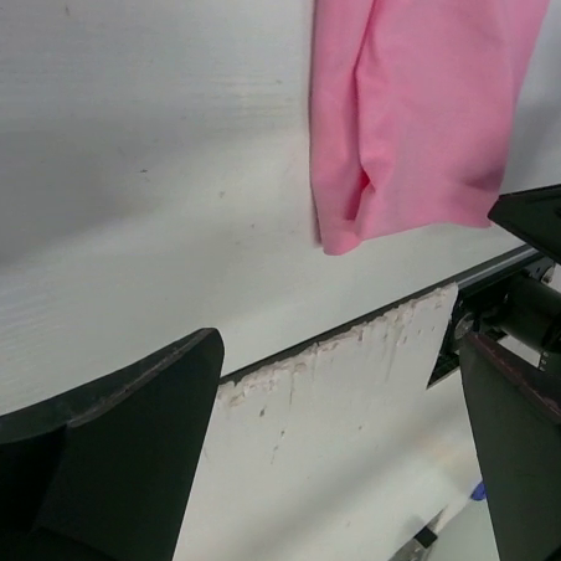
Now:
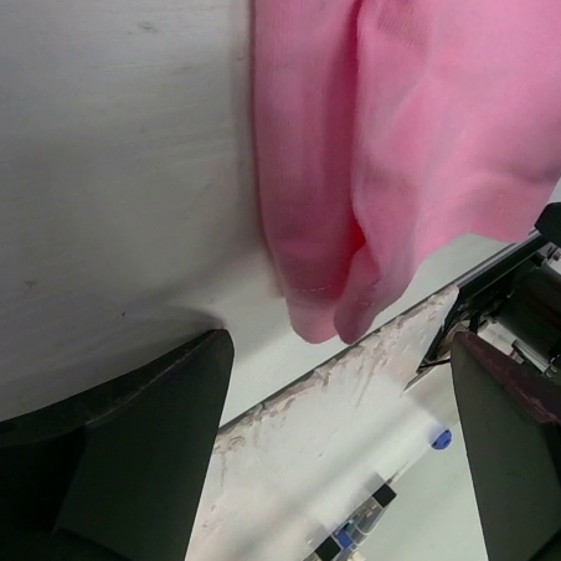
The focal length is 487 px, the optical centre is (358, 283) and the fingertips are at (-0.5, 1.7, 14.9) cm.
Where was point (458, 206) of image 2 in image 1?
[434, 198]
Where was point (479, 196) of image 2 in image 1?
[447, 192]
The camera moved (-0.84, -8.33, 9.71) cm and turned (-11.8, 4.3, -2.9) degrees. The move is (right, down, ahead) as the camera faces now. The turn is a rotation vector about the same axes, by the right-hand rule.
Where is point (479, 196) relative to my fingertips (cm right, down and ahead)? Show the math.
Match in image 1: (447, 192)
Lens distortion: small
Corrected for the turn = (447, 192) rotated by (11.8, -4.3, 2.9) degrees = (421, 88)
Parallax in y = 88 - 196 = -108 px
Pixels from centre = 88 - 283 = -195 px
Depth = (focal length * move down - pixels from centre * move ahead) / parallax = (487 * (-8.33) - (-195) * 9.71) / (-108) = (-4056.71 - (-1893.45)) / (-108) = -2163.26 / (-108) = 20.0 cm
Right of the camera = (x - centre x) * depth / focal length = (479 - 358) * 20.0 / 487 = 5.0 cm
Down from the camera = (y - centre y) * depth / focal length = (196 - 283) * 20.0 / 487 = -3.6 cm
Offset = (right, down, depth) - fingertips = (5.0, -3.6, 20.0) - (-0.5, 1.7, 14.9) = (5.5, -5.3, 5.1) cm
Would the fingertips close on that exact spot? no
